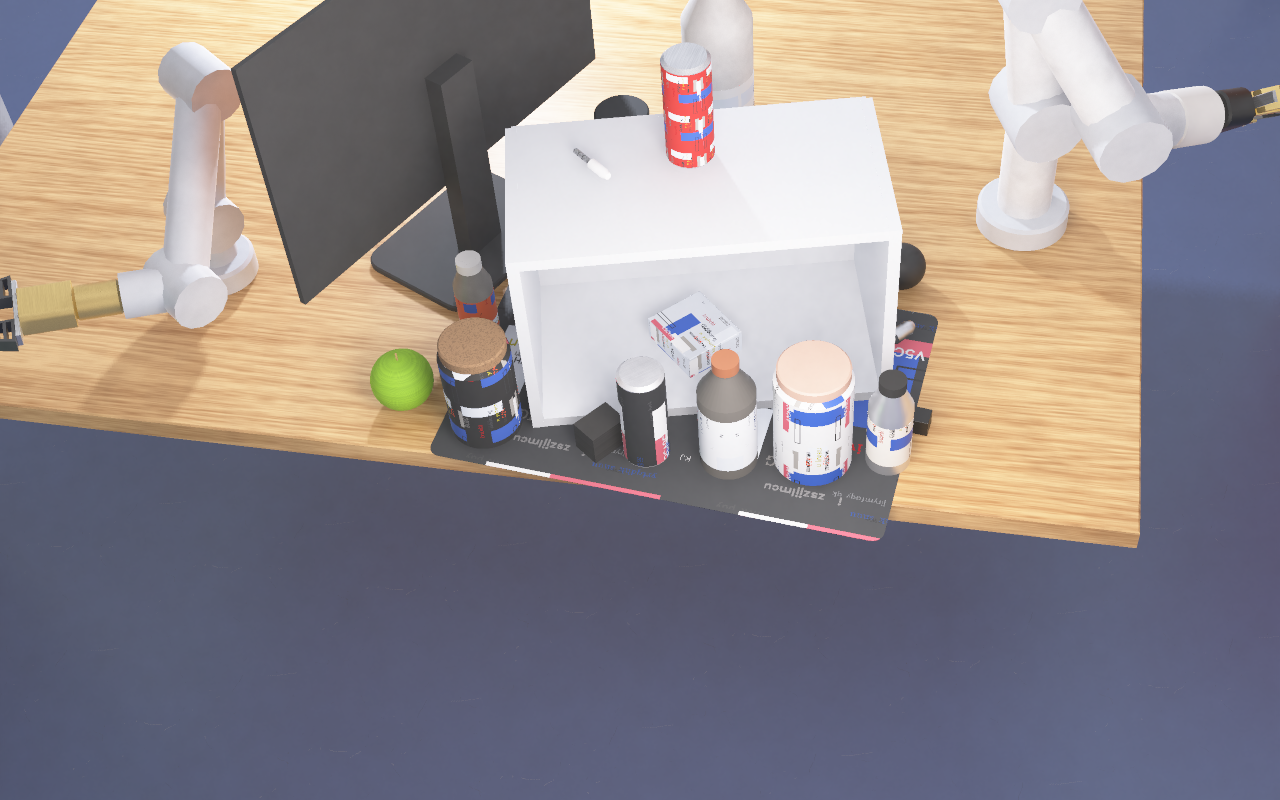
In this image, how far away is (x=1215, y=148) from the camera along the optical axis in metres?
3.305

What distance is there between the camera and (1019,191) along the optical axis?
81.72 inches

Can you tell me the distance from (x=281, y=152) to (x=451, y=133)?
24.9 centimetres

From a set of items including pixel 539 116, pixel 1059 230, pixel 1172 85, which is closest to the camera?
pixel 1059 230

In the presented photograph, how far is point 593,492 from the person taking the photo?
9.327ft

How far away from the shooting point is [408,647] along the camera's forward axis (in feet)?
8.737

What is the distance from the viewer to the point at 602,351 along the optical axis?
203.4 centimetres

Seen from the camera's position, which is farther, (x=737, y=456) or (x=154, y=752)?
(x=154, y=752)

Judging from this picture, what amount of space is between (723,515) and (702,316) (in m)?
0.830

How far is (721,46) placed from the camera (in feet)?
6.788

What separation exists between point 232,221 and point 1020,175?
0.954 m

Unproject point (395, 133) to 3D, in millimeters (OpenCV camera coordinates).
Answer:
(-281, -306, 1973)

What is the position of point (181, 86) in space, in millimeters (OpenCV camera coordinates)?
(-524, -359, 1966)

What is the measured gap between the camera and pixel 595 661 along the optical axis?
8.610 feet

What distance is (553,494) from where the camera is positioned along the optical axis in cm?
284.5

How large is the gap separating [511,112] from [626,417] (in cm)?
48.6

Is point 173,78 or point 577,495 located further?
point 577,495
